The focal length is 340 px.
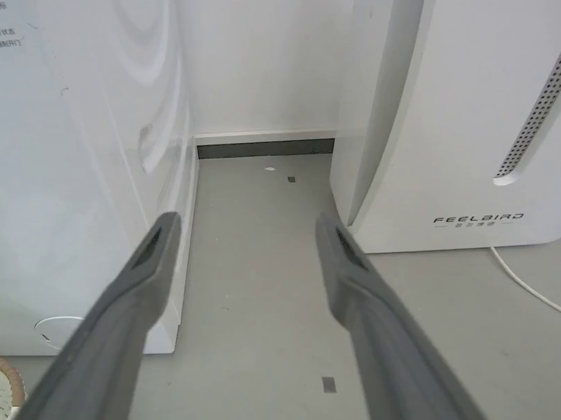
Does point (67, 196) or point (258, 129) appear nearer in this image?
point (67, 196)

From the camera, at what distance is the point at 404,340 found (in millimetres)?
74

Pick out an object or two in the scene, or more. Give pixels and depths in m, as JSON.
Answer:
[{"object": "white FEELBIRD appliance", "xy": [493, 96], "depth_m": 0.420}]

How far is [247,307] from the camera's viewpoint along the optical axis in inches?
22.61

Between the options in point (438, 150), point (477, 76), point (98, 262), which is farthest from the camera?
point (438, 150)

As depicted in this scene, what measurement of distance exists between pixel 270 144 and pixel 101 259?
610 millimetres

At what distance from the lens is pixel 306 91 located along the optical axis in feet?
2.547

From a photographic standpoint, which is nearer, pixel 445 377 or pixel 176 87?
pixel 445 377

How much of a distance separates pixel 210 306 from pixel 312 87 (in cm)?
51.5

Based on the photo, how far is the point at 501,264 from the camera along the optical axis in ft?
2.139

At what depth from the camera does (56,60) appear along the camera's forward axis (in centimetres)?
19.3

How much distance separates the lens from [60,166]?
0.243m

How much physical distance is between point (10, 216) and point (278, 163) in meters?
0.653

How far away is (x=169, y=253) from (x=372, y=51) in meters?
0.451

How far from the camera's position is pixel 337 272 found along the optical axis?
0.092m

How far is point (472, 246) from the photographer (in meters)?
0.657

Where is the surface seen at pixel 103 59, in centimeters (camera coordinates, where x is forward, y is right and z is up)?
(26.3, -14.5, 12.4)

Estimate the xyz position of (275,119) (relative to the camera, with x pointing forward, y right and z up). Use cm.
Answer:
(82.0, -1.2, 21.7)
